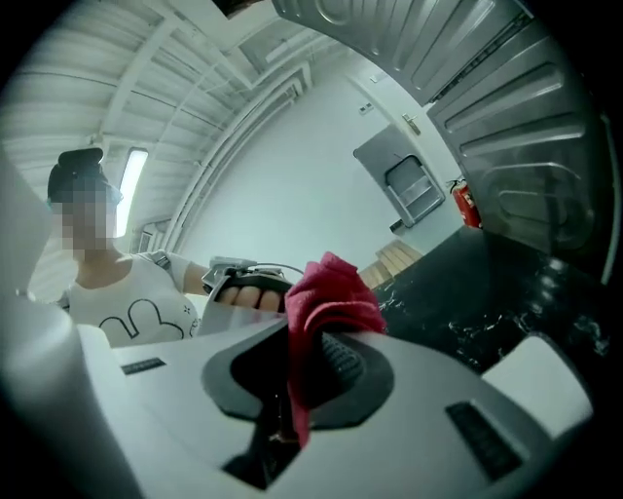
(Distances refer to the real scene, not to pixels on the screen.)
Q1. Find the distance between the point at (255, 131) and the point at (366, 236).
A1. 205 centimeters

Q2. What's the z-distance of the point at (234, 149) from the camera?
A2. 170 centimeters

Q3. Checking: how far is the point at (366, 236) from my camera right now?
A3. 186 centimeters

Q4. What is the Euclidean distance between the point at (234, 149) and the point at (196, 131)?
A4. 57 centimeters

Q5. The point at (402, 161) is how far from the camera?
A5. 133 centimeters

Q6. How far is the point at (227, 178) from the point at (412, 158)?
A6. 248 centimeters

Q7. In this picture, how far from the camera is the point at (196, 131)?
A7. 126 centimeters

